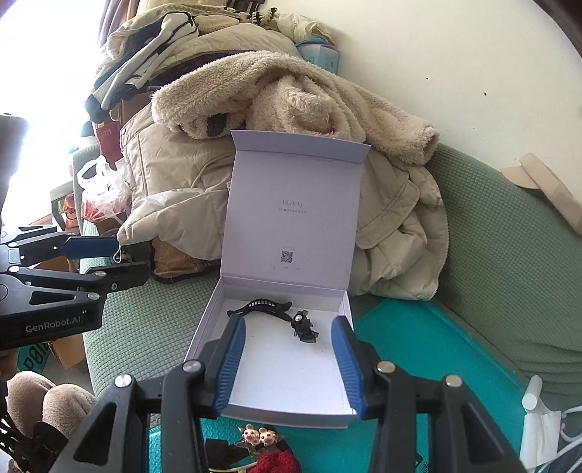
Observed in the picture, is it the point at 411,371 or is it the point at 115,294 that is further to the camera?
the point at 115,294

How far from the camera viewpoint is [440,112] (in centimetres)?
50.0

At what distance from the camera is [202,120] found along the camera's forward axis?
39.2 cm

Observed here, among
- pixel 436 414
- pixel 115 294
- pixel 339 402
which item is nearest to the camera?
pixel 436 414

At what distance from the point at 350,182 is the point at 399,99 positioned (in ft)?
1.430

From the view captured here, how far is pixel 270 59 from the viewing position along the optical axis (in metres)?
0.333

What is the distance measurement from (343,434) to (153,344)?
325mm

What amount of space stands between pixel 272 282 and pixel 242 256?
68mm

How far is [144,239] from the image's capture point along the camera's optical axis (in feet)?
1.211

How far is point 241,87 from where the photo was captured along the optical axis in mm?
352

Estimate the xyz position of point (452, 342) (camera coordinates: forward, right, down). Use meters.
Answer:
(0.367, 0.331, 0.206)

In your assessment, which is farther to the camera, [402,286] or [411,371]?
[402,286]

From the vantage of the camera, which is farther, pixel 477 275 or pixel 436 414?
pixel 477 275

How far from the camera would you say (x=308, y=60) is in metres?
0.672

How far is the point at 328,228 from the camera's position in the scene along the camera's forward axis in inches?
15.71

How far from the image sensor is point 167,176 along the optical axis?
0.412 metres

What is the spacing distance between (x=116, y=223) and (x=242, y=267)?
0.318m

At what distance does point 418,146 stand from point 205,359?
0.488 metres

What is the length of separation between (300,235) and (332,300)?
0.426 feet

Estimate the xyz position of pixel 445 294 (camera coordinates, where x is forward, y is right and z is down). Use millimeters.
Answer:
(488, 384, 134)

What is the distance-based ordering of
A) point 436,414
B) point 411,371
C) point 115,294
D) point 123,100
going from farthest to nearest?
point 123,100
point 115,294
point 411,371
point 436,414

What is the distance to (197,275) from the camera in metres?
0.466

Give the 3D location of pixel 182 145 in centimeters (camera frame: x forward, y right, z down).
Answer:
(41.5, -21.2, -18.6)
